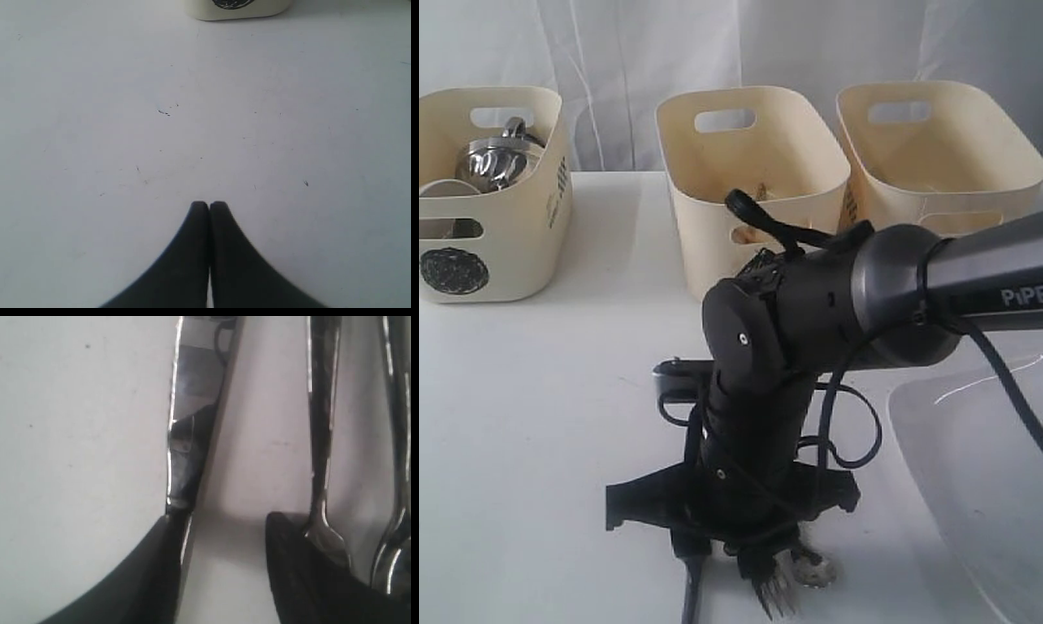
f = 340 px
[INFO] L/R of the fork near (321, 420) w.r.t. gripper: right
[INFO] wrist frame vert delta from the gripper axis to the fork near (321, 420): up 4.9 cm
